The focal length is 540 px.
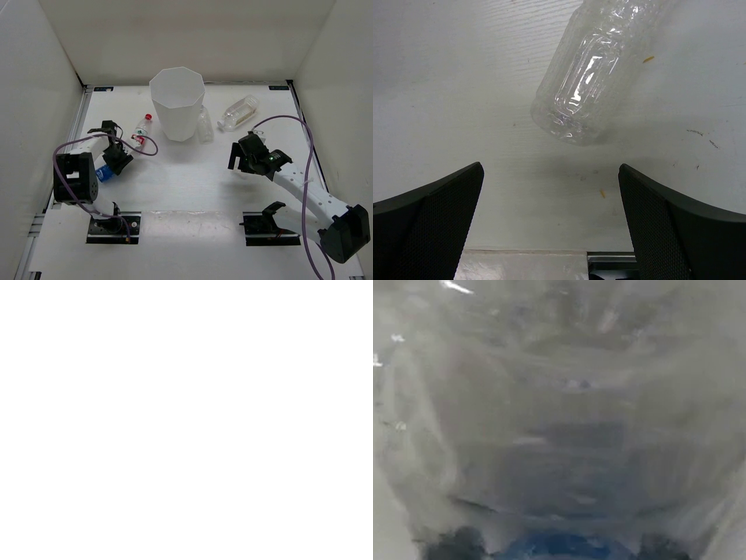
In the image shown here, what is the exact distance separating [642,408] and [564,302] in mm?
32

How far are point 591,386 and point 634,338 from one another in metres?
0.015

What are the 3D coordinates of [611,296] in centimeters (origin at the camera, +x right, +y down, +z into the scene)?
(1.1, -2.5, 11.3)

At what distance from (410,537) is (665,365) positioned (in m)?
0.098

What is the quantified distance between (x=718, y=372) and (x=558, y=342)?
37 mm

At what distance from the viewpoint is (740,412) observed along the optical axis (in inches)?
5.20

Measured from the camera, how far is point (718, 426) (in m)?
0.134

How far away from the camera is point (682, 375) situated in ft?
0.407

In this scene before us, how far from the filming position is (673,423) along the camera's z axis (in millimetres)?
133

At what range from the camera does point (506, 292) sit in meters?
0.114

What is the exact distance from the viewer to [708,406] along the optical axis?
0.130 m

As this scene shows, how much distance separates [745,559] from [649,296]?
0.102m

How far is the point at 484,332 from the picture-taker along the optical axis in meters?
0.119

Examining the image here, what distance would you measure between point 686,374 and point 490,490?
60 mm

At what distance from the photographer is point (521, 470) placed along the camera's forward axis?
0.142 meters

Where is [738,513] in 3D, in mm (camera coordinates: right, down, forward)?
(54, 28, 159)

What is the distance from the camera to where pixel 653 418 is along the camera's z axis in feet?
0.432

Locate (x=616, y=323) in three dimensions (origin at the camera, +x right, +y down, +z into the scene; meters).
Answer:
(0.012, -0.020, 0.116)
